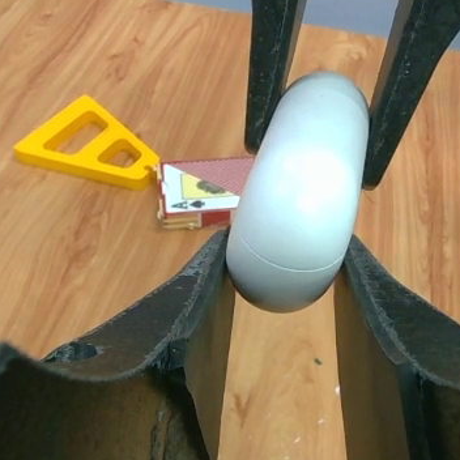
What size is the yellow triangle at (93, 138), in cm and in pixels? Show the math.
Physical size ~ 11.6 cm
Opposite edges: (41, 126), (154, 153)
Size in pixels = sqrt((154 - 41)**2 + (153 - 126)**2) = 116 px
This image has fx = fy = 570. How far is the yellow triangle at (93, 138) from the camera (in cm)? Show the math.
Distance = focal length * physical size / size in pixels = 570 * 11.6 / 116 = 57.0 cm
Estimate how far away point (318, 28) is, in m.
0.74
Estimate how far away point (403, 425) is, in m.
0.06
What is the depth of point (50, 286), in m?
0.45
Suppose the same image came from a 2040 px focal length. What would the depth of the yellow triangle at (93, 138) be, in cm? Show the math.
Distance = focal length * physical size / size in pixels = 2040 * 11.6 / 116 = 204.0 cm
